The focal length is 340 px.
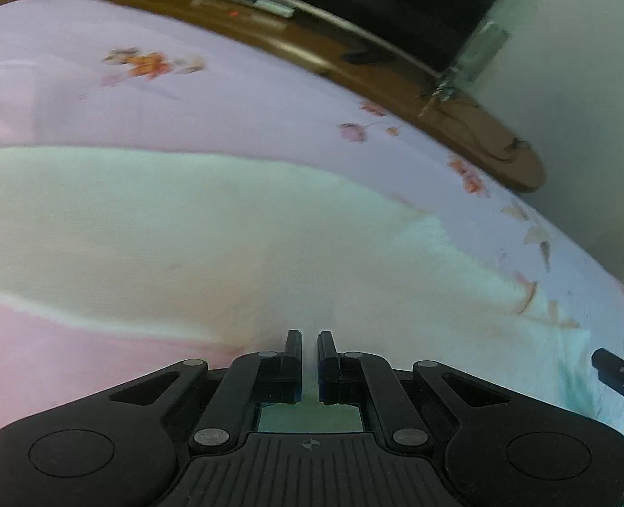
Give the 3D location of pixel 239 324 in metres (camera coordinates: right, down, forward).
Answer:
(-0.038, 0.037, 0.171)

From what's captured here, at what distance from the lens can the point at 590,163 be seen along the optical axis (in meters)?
0.920

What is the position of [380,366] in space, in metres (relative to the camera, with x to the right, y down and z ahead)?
(0.021, 0.034, 0.097)

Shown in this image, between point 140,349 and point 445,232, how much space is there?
27.0 centimetres

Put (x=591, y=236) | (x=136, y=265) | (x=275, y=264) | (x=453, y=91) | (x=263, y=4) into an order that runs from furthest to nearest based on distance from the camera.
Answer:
(x=591, y=236) > (x=453, y=91) > (x=263, y=4) > (x=275, y=264) > (x=136, y=265)

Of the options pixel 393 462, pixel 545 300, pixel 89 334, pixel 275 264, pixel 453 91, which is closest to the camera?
pixel 393 462

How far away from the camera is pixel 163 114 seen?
235 mm

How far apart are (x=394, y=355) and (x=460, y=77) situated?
36.65 inches

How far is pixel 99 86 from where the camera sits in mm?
223

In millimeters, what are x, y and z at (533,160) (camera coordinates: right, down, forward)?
(715, -305, 896)

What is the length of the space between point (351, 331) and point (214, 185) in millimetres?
130

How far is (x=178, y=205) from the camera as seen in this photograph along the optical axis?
19.8cm

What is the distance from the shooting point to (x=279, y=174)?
0.247 meters

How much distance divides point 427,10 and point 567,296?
0.665 metres

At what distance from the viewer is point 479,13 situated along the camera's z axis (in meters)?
0.556

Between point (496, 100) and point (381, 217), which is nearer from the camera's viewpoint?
point (381, 217)

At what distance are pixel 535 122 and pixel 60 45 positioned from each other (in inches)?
49.50

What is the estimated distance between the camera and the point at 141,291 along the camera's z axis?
15.9 cm

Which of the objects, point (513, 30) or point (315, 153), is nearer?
point (315, 153)

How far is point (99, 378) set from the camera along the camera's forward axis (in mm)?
126

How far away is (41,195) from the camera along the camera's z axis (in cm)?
15.7

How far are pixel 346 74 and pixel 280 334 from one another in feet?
2.036

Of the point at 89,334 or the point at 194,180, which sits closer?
the point at 89,334
